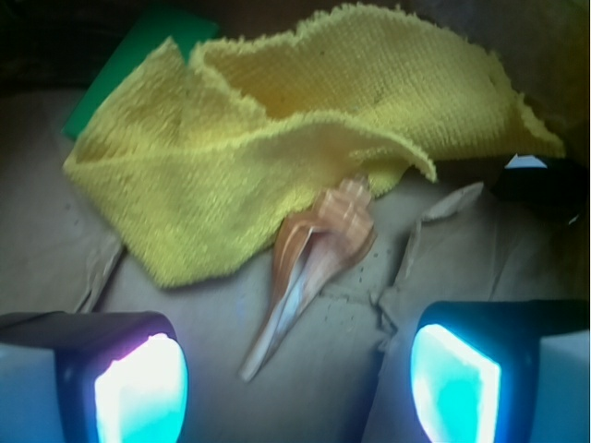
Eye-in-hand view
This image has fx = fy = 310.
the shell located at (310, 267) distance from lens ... 4.2 in
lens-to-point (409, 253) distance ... 4.9 in
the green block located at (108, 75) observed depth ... 3.8 in
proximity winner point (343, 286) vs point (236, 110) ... point (236, 110)
